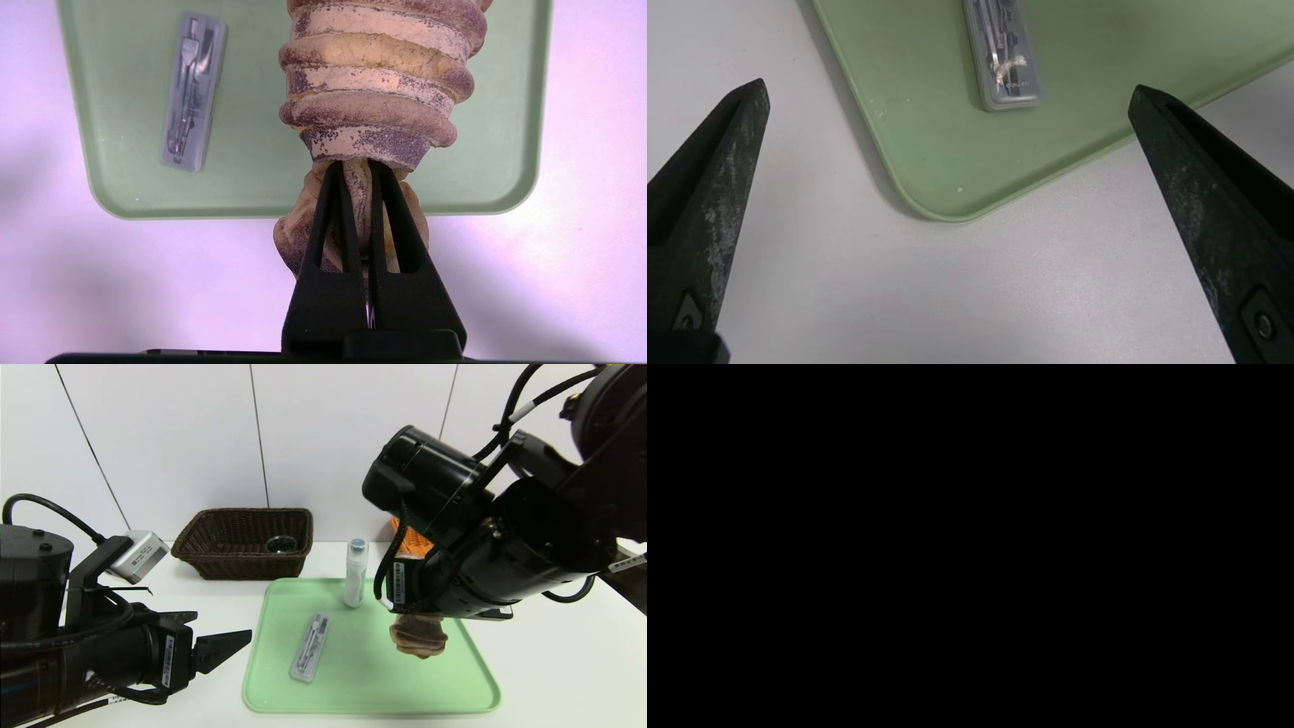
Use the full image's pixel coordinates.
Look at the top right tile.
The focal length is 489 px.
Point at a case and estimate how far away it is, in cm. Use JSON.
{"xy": [995, 12], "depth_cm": 28.7}
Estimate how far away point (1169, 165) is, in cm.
10.5
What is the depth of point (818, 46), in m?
0.274
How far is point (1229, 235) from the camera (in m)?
0.084
